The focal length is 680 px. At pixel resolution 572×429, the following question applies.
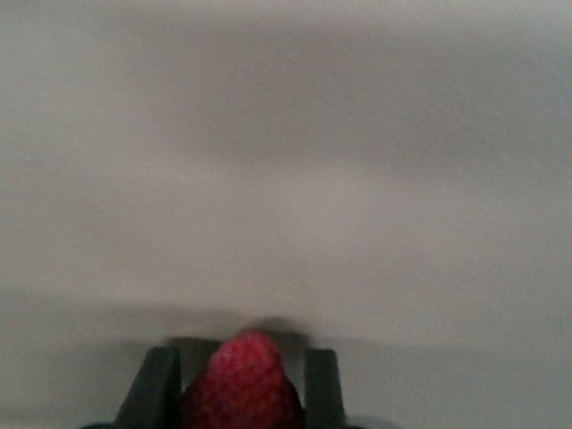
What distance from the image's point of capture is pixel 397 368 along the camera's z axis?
6.52 inches

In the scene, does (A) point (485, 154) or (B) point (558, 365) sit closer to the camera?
(A) point (485, 154)

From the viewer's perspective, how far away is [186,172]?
0.479ft

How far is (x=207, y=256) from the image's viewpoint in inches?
6.04

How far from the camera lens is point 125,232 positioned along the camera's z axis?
5.93 inches

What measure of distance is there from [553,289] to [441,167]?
0.04m

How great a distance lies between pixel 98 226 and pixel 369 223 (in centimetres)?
6.0

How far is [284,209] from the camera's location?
150mm

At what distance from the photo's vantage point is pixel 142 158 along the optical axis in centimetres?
14.4

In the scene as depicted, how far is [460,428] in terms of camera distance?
173 millimetres

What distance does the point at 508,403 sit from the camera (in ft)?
0.56

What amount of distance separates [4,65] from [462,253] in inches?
4.20

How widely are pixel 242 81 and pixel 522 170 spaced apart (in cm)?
6.4

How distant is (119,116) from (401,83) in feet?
0.20

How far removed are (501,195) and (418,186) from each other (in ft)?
0.06

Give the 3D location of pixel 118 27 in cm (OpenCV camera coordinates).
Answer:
(-3.4, -3.8, 13.4)

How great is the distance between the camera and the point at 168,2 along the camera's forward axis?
132 mm

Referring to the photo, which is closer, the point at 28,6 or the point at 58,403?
the point at 28,6

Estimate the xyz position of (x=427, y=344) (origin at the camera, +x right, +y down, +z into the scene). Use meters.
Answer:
(0.033, 0.030, 0.163)

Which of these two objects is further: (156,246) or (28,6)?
(156,246)

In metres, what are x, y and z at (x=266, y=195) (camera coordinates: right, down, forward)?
(-0.004, -0.004, 0.148)
